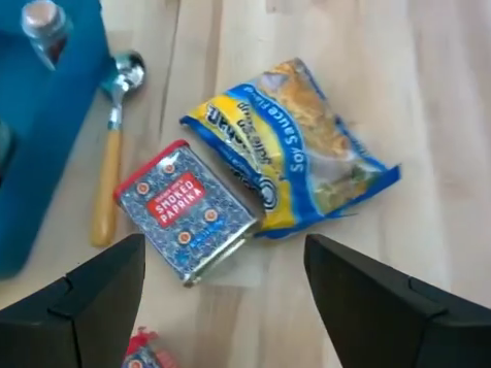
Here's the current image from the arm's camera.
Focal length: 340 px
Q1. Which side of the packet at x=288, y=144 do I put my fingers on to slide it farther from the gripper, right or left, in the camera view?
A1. left

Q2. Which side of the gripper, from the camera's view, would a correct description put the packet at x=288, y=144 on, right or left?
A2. right

